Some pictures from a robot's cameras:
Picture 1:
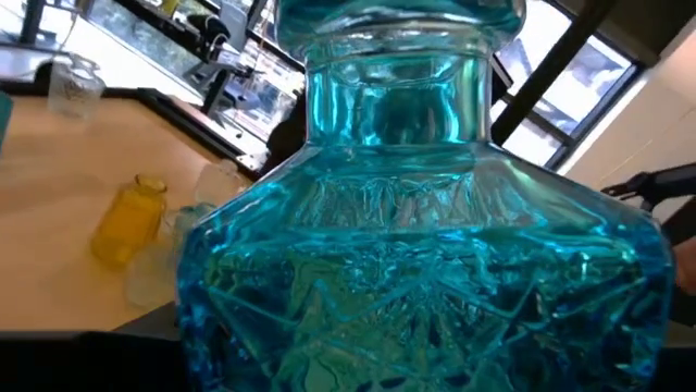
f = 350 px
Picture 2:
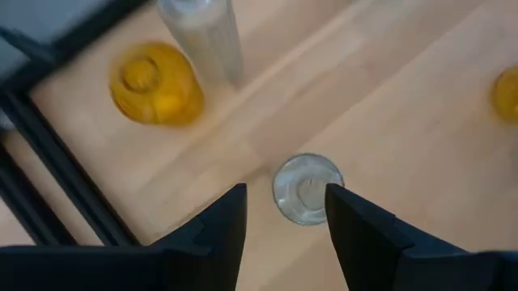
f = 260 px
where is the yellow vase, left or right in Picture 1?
Left.
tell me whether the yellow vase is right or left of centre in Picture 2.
Left.
